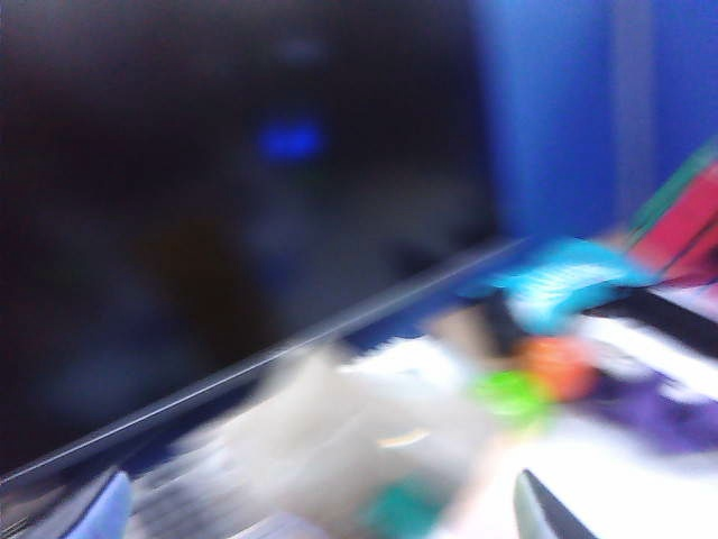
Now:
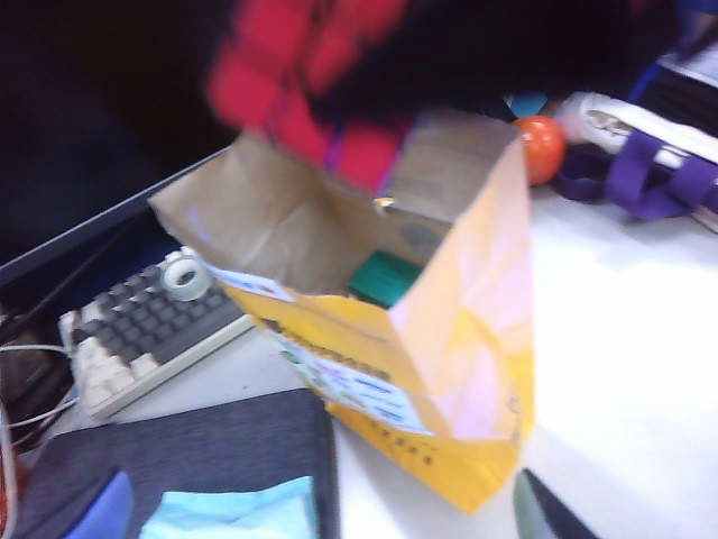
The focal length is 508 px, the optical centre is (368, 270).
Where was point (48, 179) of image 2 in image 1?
[107, 382]
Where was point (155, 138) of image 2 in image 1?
[205, 348]
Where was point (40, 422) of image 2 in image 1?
out of view
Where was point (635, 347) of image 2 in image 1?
out of view
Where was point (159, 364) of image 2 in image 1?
out of view
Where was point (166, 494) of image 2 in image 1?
out of view
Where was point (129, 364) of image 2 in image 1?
out of view
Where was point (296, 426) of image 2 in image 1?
out of view
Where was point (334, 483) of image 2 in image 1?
out of view
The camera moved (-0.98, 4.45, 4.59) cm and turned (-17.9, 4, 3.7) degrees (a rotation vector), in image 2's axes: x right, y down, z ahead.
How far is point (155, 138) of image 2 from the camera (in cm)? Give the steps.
Same point in image 1: (205, 348)
Lens distortion: small
Without the rotation = (205, 348) rotated by (17.9, -4, -3.7) degrees = (165, 200)
Disparity in y = 200 − 138 = 62 px
Pixels from centre = 200 − 270 = -70 px
Depth = (focal length × move down − pixels from centre × move ahead) / disparity = (508 × 4.45 − (-70) × 4.59) / 62 = (2260.6 − (-321.3)) / 62 = 2581.9 / 62 = 41.6 cm
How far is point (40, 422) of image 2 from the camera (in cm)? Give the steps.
Same point in image 1: out of view, so can't triangulate
Depth ≈ 51.0 cm
